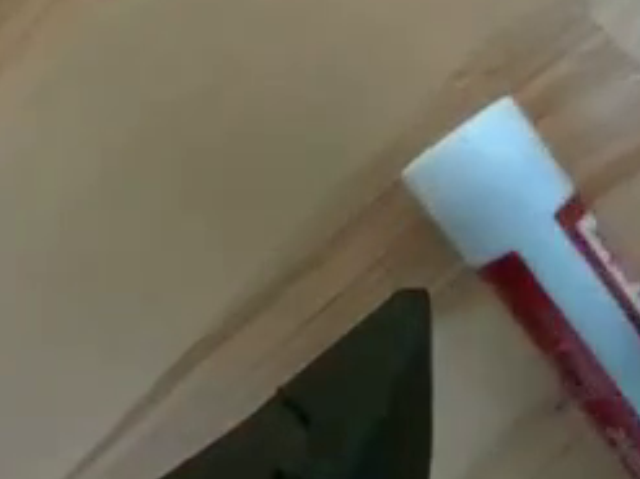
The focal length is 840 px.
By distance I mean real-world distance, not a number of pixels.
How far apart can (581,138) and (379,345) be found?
50mm

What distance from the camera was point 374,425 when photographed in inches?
2.81

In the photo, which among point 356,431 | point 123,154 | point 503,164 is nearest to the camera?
point 356,431

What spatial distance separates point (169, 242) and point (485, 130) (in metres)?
0.05

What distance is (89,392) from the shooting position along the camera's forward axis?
0.14 m

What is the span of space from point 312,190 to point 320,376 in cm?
4.7

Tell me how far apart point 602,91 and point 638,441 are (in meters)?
0.05

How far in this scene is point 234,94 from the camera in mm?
123

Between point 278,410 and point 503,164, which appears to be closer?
point 278,410

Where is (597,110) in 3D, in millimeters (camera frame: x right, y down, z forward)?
(40, -19, 116)

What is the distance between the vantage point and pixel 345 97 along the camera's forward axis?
0.12 m

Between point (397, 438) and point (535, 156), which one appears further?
point (535, 156)

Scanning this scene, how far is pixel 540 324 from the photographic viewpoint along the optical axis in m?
0.11

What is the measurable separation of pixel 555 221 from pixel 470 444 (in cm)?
4.2

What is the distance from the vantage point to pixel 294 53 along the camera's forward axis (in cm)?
12.1

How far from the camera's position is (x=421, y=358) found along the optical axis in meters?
0.09

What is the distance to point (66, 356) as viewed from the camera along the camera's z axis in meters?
0.14

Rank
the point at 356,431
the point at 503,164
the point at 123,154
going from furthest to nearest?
the point at 123,154 → the point at 503,164 → the point at 356,431

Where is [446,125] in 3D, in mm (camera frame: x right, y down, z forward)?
(19, -17, 120)

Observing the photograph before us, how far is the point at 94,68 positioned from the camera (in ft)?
0.41

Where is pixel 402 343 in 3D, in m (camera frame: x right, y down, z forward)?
(0.009, 0.011, 0.089)

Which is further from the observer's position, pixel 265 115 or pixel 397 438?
pixel 265 115

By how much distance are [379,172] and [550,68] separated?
0.03 metres
